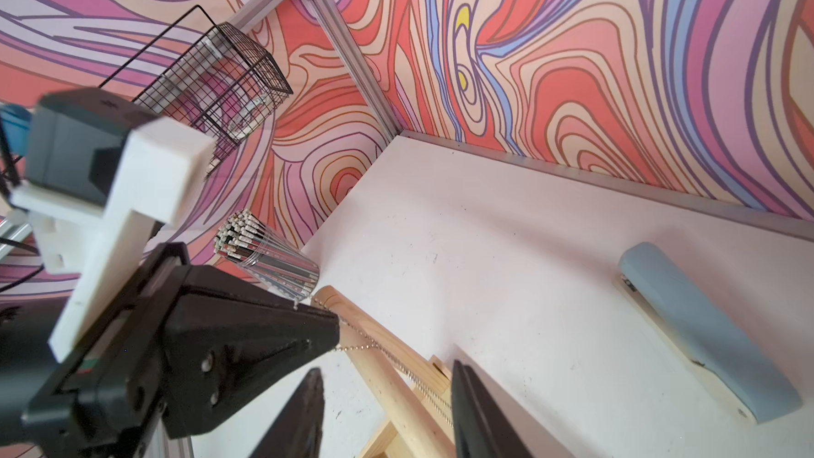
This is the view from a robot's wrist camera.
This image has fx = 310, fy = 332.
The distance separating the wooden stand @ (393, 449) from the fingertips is 370 mm.
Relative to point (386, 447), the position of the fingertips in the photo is higher.
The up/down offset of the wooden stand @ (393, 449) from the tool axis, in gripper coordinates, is 336 mm down.
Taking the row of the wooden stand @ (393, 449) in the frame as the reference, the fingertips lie above it.
